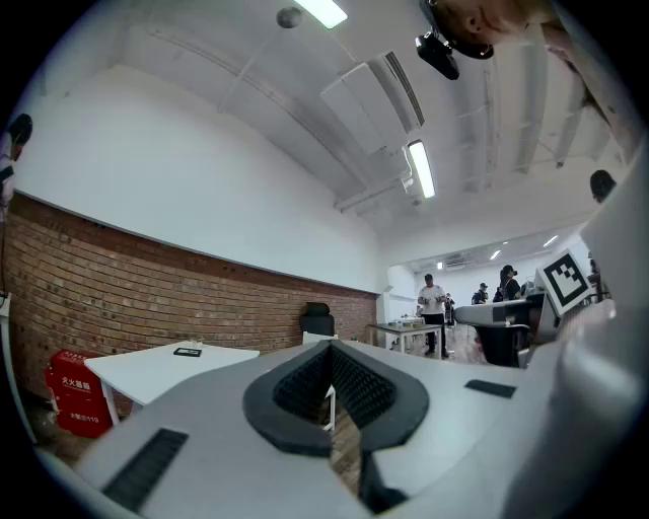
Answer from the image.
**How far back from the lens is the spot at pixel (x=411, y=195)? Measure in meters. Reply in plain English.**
Along the camera's viewing axis, the spot at pixel (x=411, y=195) is 2.394 m out.

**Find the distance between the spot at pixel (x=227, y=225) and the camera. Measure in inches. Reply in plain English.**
The camera is separated from the spot at pixel (x=227, y=225) by 44.7 in.

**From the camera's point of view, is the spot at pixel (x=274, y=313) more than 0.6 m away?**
yes

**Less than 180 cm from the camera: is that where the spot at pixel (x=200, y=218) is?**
yes

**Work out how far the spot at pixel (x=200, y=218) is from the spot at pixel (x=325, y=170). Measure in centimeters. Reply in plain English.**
The straight-line distance between the spot at pixel (x=200, y=218) and the spot at pixel (x=325, y=170) is 185.2 cm.

